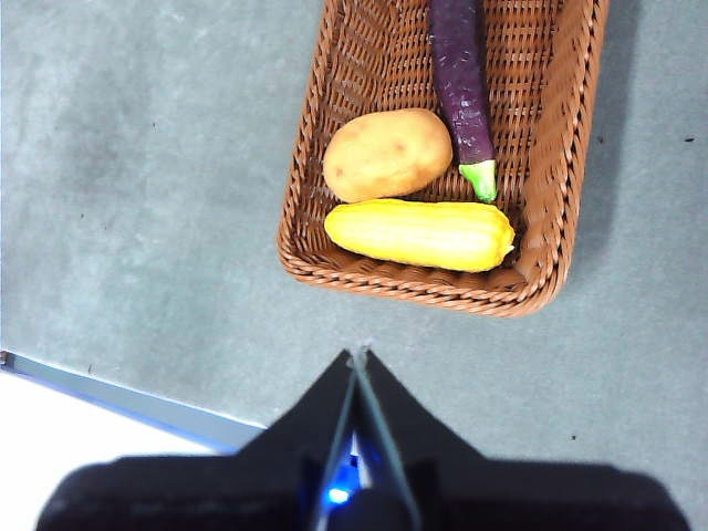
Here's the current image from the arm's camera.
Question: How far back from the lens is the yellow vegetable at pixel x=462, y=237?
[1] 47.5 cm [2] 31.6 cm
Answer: [2] 31.6 cm

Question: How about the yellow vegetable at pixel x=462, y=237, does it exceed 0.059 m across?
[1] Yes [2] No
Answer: [2] No

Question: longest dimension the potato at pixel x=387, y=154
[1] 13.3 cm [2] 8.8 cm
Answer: [2] 8.8 cm

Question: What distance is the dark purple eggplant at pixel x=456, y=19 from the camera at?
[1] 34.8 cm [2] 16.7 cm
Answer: [1] 34.8 cm

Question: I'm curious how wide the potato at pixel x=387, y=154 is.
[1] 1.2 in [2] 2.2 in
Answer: [2] 2.2 in

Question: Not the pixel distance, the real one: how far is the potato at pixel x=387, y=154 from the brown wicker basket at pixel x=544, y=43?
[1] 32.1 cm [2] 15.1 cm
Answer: [2] 15.1 cm

